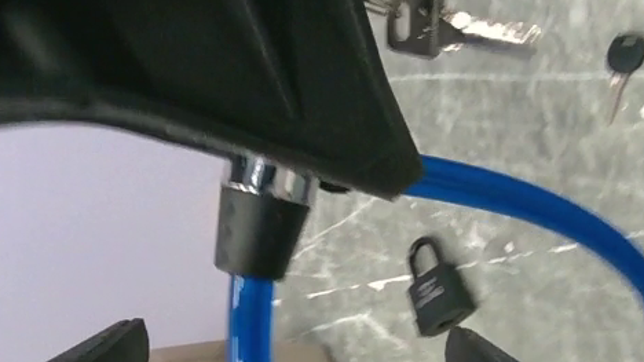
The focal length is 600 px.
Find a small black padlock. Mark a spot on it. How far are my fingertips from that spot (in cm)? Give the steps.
Where the fingertips would meet: at (297, 338), depth ≈ 14.9 cm
Small black padlock: at (442, 304), depth ≈ 51.8 cm
Ahead = object depth - fingertip depth = 51.8 - 14.9 = 36.9 cm
Right of the fingertips ≈ 11.1 cm
Down from the fingertips ≈ 1.5 cm
Total distance = sqrt(ahead^2 + right^2 + down^2) = sqrt(36.9^2 + 11.1^2 + 1.5^2) = 38.6 cm
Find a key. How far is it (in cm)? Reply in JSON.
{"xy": [629, 47], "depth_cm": 42.1}
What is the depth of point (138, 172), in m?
0.78
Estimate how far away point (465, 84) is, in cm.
54.2
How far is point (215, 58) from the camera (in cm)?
12.3
